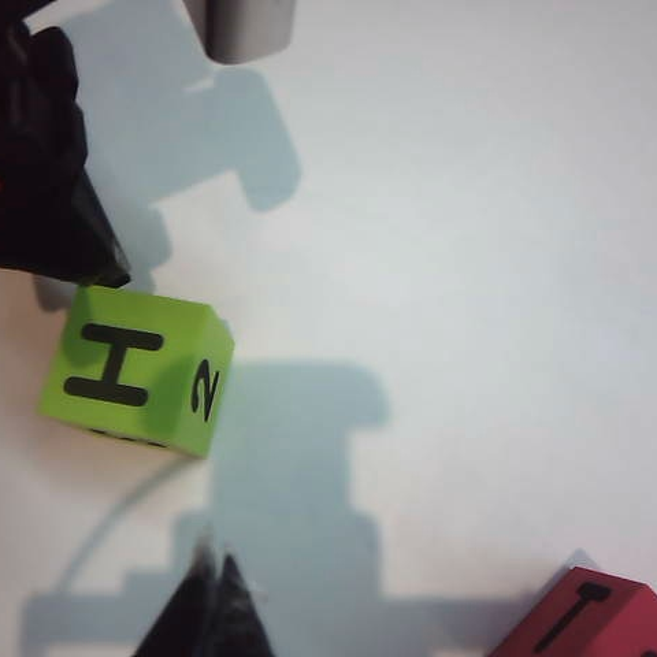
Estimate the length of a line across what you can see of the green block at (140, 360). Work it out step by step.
Real size ≈ 5.0 cm
Endpoints: (122, 436), (156, 296)
Size in the image = sqrt((156 - 122)^2 + (436 - 296)^2) = 144 px
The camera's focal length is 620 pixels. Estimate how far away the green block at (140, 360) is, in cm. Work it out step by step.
Depth = focal length * real size / size in the image = 620 * 5.0 / 144 = 21.5 cm
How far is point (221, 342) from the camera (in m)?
0.25
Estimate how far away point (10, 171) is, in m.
0.15
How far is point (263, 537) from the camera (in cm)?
24.6
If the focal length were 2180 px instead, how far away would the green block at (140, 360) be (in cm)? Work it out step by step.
Depth = focal length * real size / size in the image = 2180 * 5.0 / 144 = 75.7 cm
